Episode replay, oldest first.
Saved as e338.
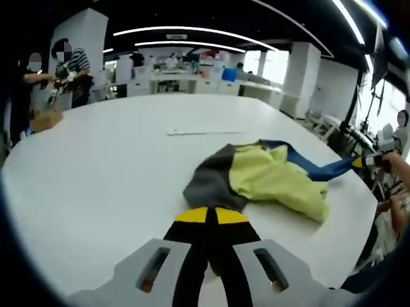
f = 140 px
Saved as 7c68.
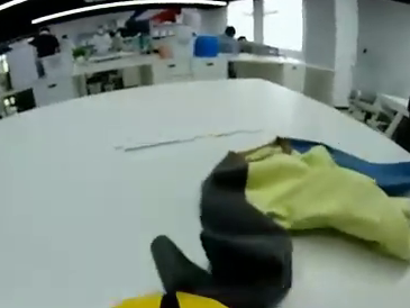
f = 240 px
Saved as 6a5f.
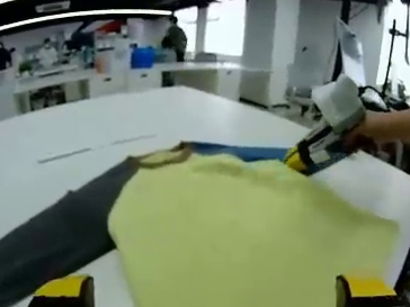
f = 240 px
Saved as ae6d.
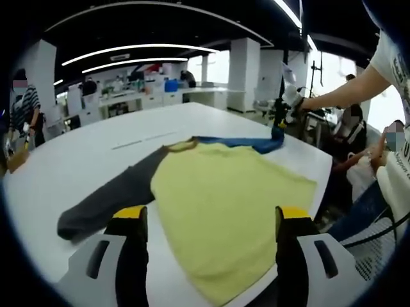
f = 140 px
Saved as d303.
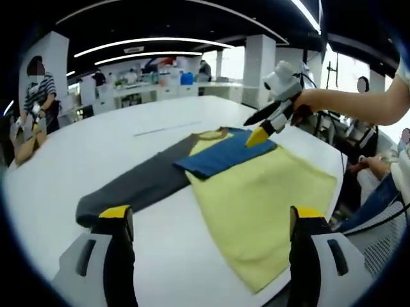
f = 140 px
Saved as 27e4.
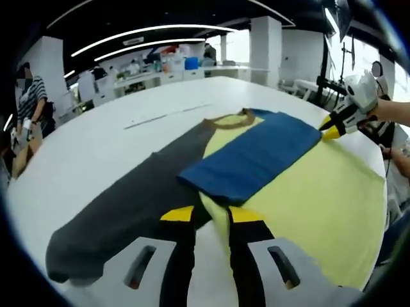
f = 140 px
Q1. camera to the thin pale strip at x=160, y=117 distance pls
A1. 35.5 cm

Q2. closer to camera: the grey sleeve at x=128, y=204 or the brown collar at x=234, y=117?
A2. the grey sleeve

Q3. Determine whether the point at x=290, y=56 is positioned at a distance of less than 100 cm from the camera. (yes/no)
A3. no

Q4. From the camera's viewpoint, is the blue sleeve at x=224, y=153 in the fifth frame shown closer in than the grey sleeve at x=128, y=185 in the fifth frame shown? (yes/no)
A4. no

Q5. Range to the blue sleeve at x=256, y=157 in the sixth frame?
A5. 20.3 cm

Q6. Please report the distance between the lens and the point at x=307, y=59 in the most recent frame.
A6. 267.6 cm

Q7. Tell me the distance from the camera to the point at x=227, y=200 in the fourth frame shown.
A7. 26.1 cm

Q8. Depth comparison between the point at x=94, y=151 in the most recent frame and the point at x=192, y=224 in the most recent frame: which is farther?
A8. the point at x=94, y=151 in the most recent frame

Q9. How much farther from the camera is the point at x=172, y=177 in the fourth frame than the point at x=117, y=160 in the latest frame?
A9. 10.1 cm

